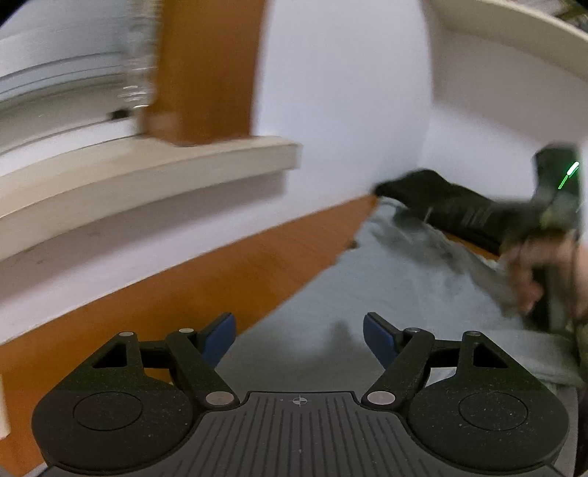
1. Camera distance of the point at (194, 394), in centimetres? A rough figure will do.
It's roughly 6 centimetres from the lens.
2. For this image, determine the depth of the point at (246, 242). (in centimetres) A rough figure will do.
I'd say 30 centimetres.
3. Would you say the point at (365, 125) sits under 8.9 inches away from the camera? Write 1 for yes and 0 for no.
0
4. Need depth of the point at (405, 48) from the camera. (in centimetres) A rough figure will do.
Depth: 37 centimetres.
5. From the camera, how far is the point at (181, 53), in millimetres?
Maybe 157 millimetres.
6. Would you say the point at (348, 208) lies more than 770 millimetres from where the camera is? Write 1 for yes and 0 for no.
0
